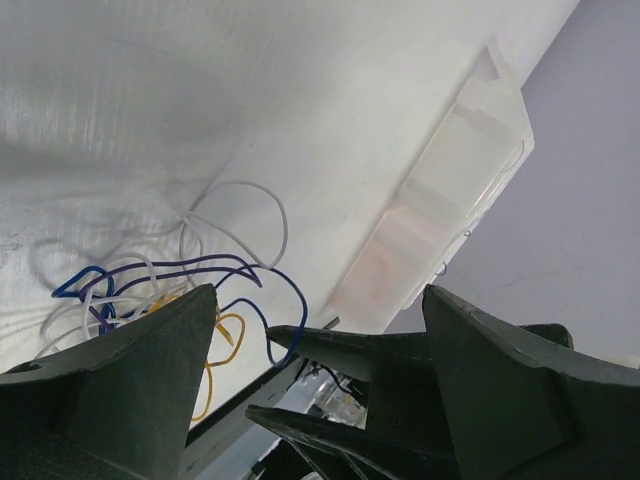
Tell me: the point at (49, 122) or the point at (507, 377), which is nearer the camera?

The point at (507, 377).

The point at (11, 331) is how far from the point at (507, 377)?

6.2 inches.

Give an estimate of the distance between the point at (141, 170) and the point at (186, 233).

1.9 inches.

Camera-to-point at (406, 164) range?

15.9 inches.

